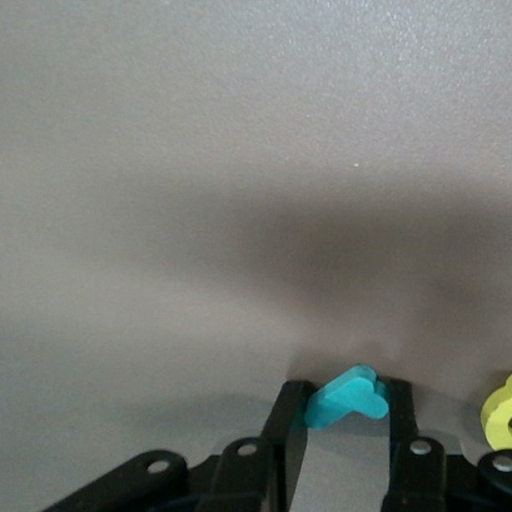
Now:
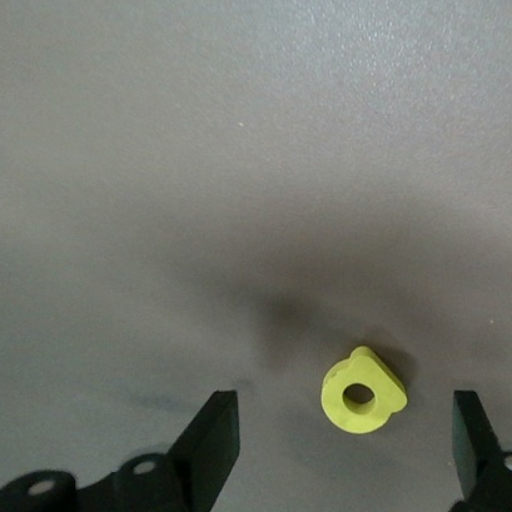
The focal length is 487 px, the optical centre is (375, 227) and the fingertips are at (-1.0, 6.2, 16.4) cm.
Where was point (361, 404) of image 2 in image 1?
out of view
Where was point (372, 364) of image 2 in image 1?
out of view
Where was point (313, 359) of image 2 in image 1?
[466, 393]
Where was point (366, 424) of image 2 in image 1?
out of view
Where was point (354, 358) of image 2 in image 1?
out of view
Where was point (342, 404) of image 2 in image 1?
[509, 437]
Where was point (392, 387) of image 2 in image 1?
out of view
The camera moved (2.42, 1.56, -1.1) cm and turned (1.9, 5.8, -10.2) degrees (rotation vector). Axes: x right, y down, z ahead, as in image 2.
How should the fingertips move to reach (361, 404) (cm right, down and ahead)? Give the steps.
In image 1: out of view, so can't triangulate
Estimated depth ≈ 16.6 cm
Right of the camera = (x - centre x) × depth / focal length = (361 - 375) × 16.6 / 487 = -0.5 cm
Down from the camera = (y - centre y) × depth / focal length = (404 - 227) × 16.6 / 487 = 6.0 cm
From the fingertips = (right, down, depth) - fingertips = (-0.5, 6.0, 16.6) - (-1.0, 6.2, 16.4) = (0.5, -0.2, 0.2) cm
If I closed now, would that point be between the fingertips? yes
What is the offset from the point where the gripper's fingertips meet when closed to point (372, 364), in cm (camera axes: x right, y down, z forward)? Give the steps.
In image 1: out of view, so can't triangulate
Estimated depth ≈ 15.7 cm
Right of the camera = (x - centre x) × depth / focal length = (372 - 375) × 15.7 / 487 = -0.1 cm
Down from the camera = (y - centre y) × depth / focal length = (364 - 227) × 15.7 / 487 = 4.4 cm
From the fingertips = (right, down, depth) - fingertips = (-0.1, 4.4, 15.7) - (-1.0, 6.2, 16.4) = (0.9, -1.8, -0.7) cm
If I closed now, would that point be between the fingertips? no
